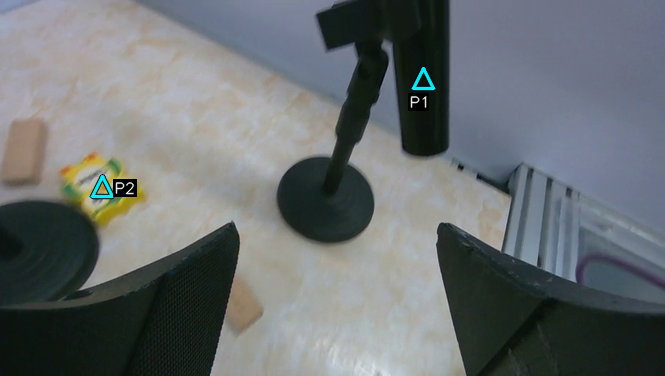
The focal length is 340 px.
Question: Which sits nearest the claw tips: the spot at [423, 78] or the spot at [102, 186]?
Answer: The spot at [423, 78] is nearest.

